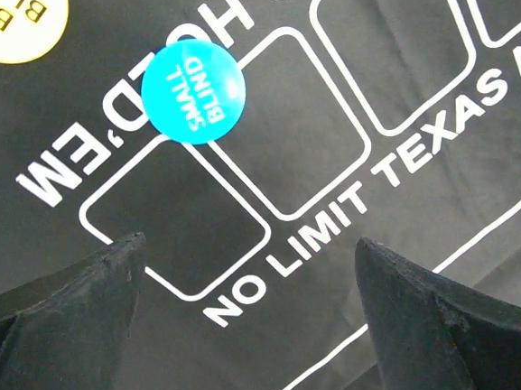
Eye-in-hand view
The physical width of the blue button at (193,84) comes out to 4.9 centimeters.
Seen from the camera, the blue button at (193,84) lies at a depth of 18.5 centimeters.
